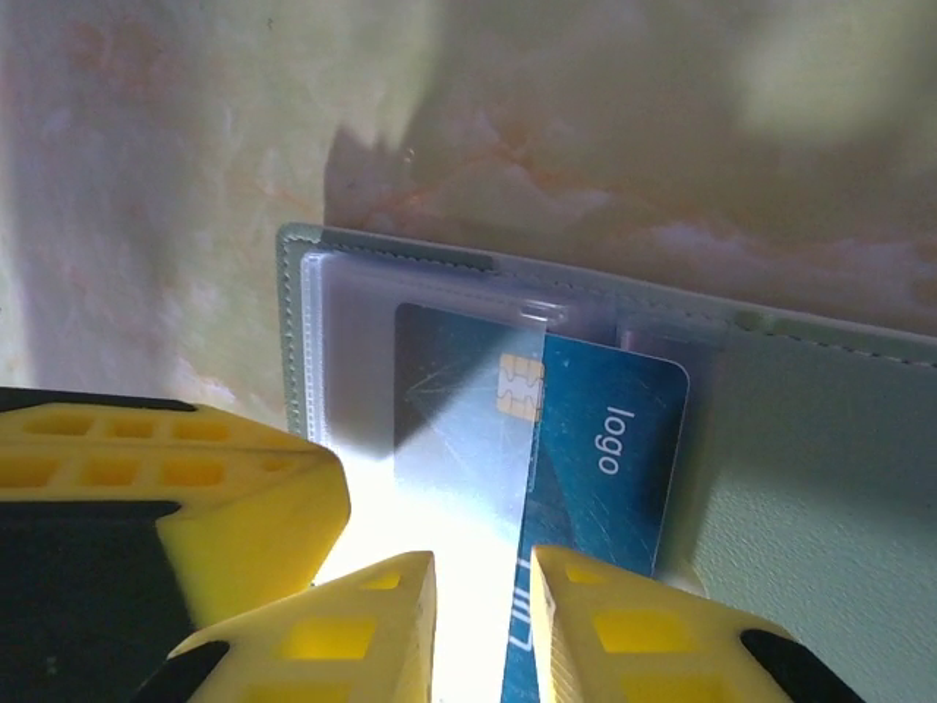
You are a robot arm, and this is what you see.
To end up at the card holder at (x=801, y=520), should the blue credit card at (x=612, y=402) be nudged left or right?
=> right
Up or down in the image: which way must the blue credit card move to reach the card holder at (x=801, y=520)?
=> down
